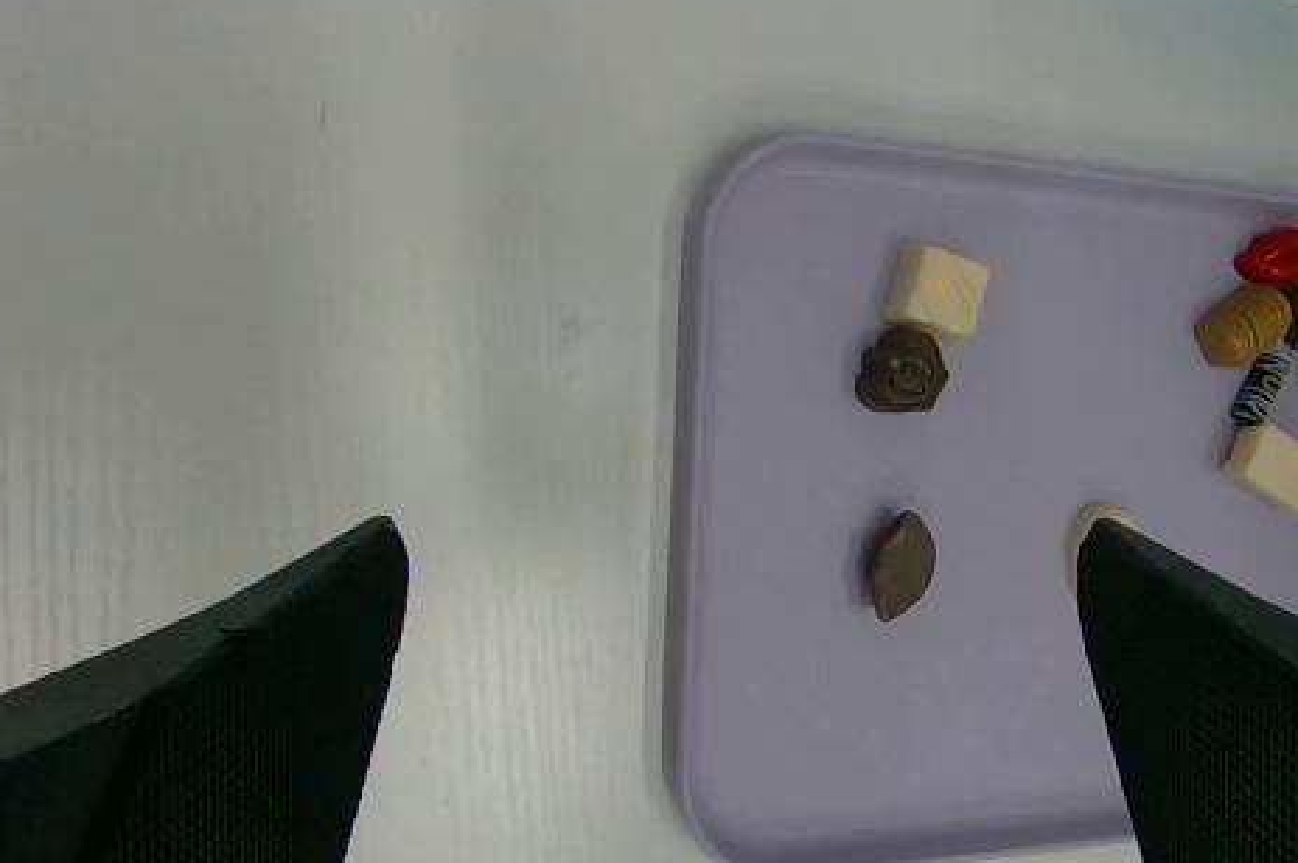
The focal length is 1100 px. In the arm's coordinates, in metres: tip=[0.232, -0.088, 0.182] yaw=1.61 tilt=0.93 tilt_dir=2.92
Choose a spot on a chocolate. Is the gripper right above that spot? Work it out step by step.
Chocolate: at (1243, 323)
Spot straight below the gripper: (549, 491)
Error right in the picture: about 0.228 m
Error up in the picture: about 0.053 m
Picture right, in the arm's axes = (cos(yaw), sin(yaw)) = (cos(1.61), sin(1.61)) = (-0.039, 0.999)
Picture up, in the arm's axes = (-sin(yaw), cos(yaw)) = (-0.999, -0.039)
Move = error right * picture right + error up * picture up = 0.228 * (-0.039, 0.999) + 0.053 * (-0.999, -0.039) = (-0.062, 0.226) m
New position = tip + move = (0.232, -0.088) + (-0.062, 0.226) = (0.170, 0.138) m
Distance to move = sqrt((-0.062)^2 + 0.226^2) = 0.234 m
Lined up (within 0.02 m)? 0.234 >= 0.02, so no
